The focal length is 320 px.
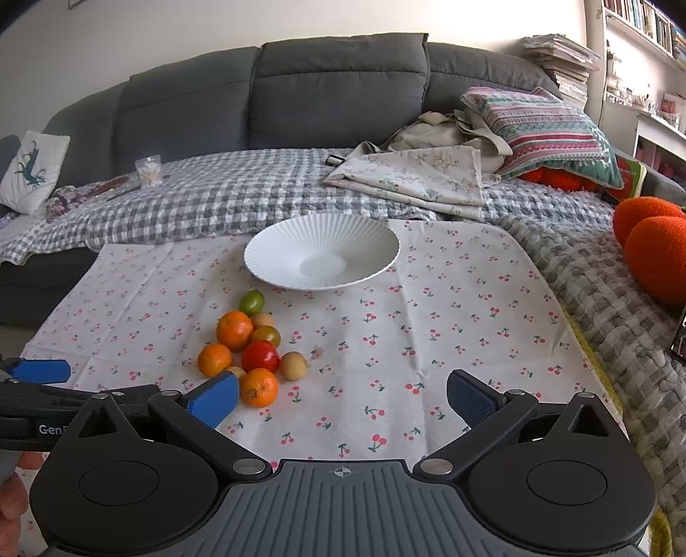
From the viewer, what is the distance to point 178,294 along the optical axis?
16.81 inches

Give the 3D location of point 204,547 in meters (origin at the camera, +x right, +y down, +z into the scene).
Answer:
(-0.021, 0.038, 0.034)

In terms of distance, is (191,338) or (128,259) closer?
(191,338)

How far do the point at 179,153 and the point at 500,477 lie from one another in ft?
3.942

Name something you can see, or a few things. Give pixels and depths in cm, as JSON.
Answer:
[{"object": "ribbed white ceramic bowl", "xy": [322, 251], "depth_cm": 48.8}]

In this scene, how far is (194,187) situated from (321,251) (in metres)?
0.344

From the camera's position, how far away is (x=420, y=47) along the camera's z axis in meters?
0.836

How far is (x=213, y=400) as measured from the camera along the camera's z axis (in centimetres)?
10.3

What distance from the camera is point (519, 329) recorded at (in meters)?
0.334

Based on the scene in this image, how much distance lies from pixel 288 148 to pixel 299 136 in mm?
55

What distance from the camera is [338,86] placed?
860 millimetres

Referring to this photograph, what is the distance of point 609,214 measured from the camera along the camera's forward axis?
55.2 centimetres

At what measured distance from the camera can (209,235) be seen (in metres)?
0.548

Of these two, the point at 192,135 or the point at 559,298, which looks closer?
the point at 559,298

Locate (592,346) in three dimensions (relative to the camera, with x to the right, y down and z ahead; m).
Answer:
(0.286, 0.058, 0.284)

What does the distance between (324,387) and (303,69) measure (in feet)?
3.356

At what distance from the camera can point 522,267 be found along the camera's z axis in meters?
0.404

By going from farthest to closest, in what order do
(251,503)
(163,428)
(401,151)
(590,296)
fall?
1. (401,151)
2. (590,296)
3. (163,428)
4. (251,503)
